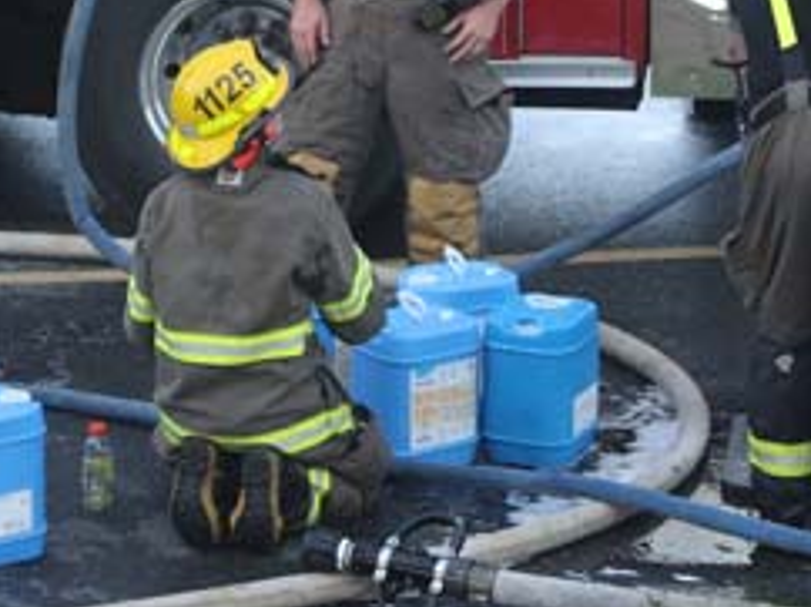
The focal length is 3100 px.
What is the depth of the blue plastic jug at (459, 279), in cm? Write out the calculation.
Endpoints: (405, 268), (515, 297)
Physical span ≈ 26.5 cm
Span in the image = √((515 − 405)² + (297 − 268)²) = 114 px
Distance from the camera = focal length × physical span / span in the image = 3100 × 26.5 / 114 = 720.6 cm
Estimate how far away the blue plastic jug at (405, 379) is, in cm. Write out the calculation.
Endpoints: (410, 293), (410, 460)
Physical span ≈ 37.4 cm
Span in the image = 460 − 293 = 167 px
Distance from the camera = focal length × physical span / span in the image = 3100 × 37.4 / 167 = 694.3 cm
